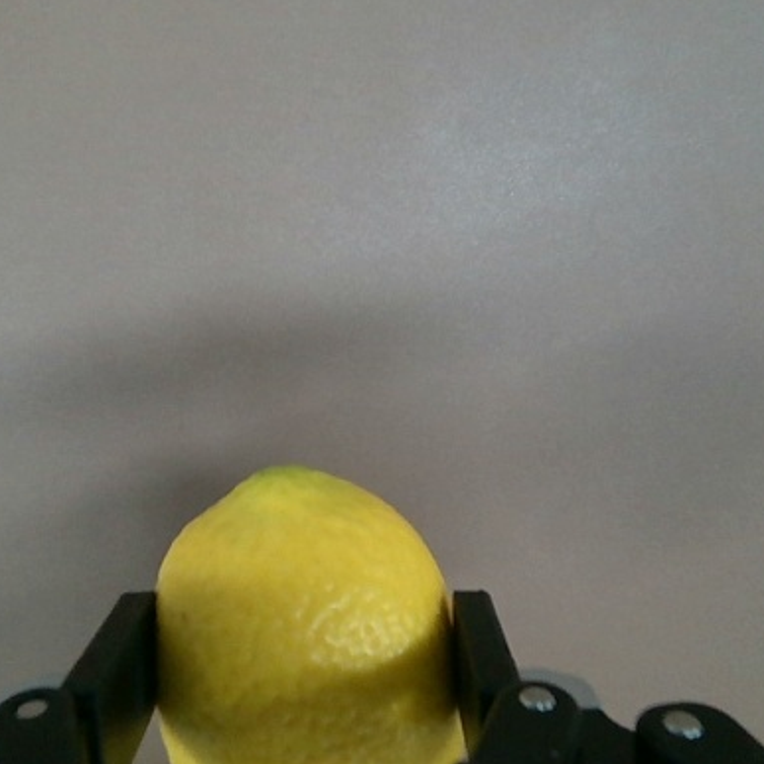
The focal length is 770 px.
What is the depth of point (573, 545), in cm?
30.3
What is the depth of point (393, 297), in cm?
29.6
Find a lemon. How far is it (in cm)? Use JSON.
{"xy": [305, 674], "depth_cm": 12.7}
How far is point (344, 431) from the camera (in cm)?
30.1
